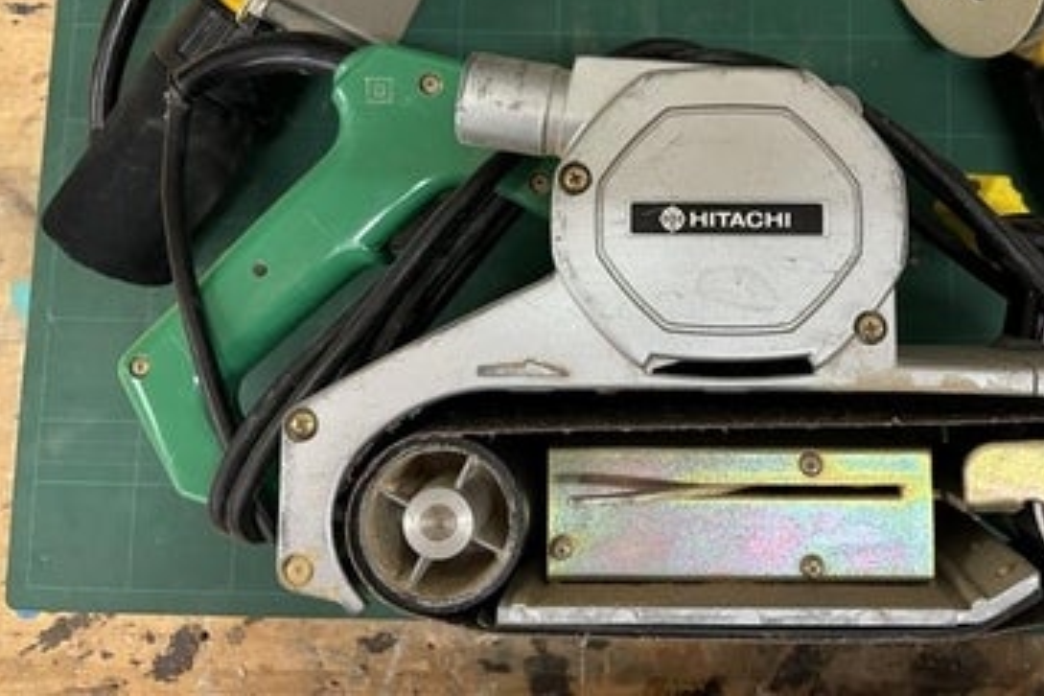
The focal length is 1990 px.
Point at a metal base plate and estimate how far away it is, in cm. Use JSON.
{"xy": [795, 605], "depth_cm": 75.4}
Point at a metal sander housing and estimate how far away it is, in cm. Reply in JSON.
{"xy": [726, 404], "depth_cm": 79.1}
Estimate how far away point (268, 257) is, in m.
0.894
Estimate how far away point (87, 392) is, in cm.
99.3
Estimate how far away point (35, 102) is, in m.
1.019
